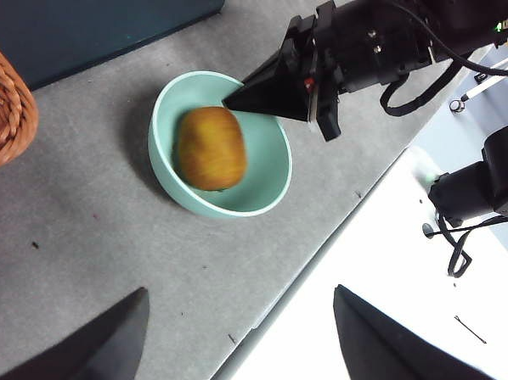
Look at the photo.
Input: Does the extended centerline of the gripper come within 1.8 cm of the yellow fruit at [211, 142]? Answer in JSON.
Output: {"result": false}
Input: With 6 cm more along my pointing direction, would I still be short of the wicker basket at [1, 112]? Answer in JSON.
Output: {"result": true}
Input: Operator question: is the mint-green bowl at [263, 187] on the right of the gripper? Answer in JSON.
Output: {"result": true}
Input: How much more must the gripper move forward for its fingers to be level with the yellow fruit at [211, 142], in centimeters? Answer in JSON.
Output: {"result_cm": 19}
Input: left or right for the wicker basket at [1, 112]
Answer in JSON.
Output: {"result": "left"}
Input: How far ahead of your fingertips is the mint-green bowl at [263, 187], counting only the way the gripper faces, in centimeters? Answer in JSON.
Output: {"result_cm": 20}
